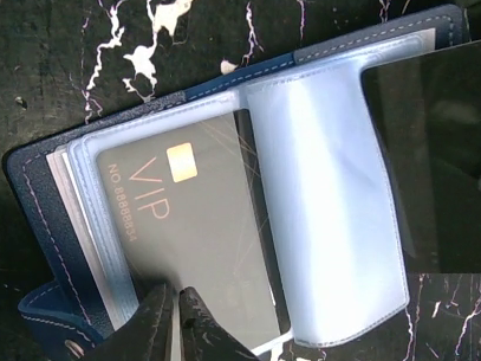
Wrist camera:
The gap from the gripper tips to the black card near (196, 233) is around 22 mm.
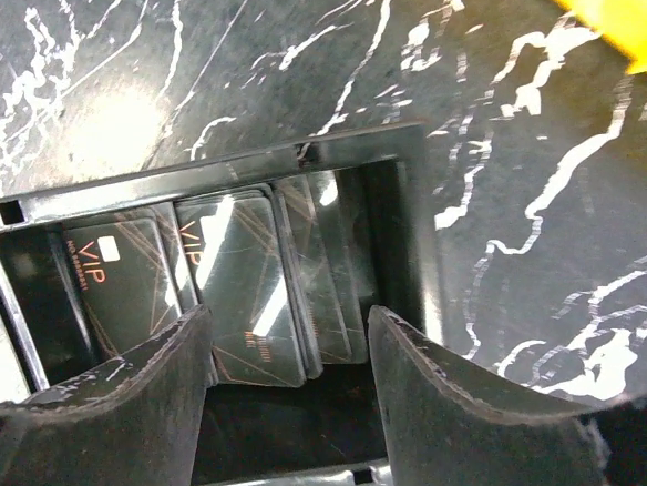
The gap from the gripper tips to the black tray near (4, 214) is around 93 mm.
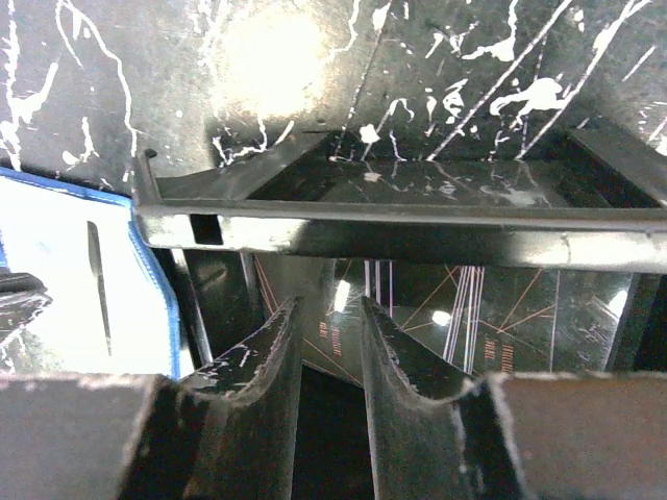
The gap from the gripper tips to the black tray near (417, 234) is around 82 mm.
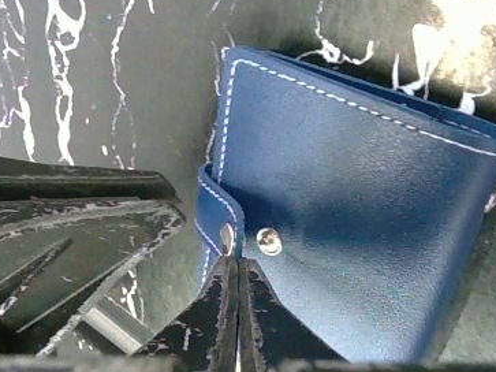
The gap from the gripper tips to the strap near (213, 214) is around 27 mm.
